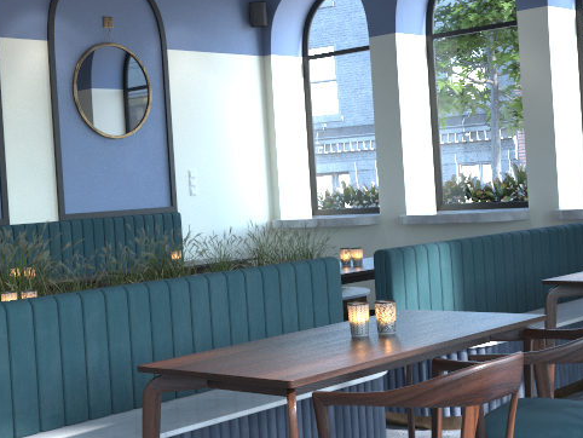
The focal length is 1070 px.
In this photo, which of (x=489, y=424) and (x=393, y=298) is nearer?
(x=489, y=424)

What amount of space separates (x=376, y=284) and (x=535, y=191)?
3.68 meters

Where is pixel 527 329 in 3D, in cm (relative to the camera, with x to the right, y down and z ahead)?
(90, 42, 404)

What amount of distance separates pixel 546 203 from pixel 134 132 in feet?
12.2

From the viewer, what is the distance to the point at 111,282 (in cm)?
719

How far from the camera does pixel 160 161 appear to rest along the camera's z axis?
10006 mm

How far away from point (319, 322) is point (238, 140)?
5.74m

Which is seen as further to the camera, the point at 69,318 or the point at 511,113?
the point at 511,113

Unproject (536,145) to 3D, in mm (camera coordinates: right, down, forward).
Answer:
(2055, -614, 8910)

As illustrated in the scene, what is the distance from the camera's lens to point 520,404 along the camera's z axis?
380cm

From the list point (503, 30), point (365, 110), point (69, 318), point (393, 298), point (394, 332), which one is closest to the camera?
point (394, 332)

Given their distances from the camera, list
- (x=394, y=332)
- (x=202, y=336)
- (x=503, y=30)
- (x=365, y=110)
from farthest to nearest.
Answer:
(x=365, y=110), (x=503, y=30), (x=202, y=336), (x=394, y=332)

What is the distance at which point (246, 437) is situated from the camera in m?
4.25

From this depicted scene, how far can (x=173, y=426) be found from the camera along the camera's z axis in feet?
13.2

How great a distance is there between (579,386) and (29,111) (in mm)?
5091

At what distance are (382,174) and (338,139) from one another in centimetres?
115

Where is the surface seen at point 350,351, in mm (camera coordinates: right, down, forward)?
(194, 435, 3534)

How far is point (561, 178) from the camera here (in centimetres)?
884

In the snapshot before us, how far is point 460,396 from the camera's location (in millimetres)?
2926

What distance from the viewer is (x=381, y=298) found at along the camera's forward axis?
5675 mm

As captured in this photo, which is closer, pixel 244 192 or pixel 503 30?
pixel 503 30

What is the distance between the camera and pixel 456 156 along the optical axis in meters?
10.1

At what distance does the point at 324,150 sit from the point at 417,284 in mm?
5533
